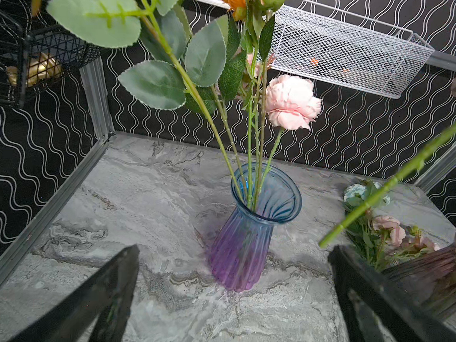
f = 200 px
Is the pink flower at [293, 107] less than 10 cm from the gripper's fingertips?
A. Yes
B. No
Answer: B
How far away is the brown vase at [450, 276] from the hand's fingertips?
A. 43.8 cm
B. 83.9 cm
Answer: A
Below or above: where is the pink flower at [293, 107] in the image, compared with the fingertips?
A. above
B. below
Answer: A
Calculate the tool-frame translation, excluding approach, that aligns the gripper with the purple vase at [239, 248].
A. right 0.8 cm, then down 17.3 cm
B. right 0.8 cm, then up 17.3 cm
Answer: A
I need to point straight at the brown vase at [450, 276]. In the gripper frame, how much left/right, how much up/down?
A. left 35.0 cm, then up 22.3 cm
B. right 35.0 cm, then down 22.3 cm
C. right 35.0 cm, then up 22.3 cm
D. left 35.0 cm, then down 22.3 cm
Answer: B
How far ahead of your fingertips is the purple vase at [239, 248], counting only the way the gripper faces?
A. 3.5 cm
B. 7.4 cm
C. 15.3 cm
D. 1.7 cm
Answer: C
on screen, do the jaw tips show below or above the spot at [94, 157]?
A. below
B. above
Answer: A
